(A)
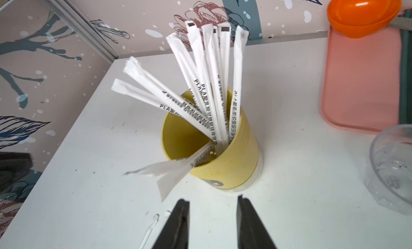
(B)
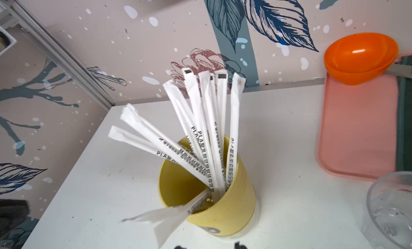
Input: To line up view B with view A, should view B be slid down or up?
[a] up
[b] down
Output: [a]
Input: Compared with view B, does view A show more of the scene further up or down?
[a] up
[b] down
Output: [b]
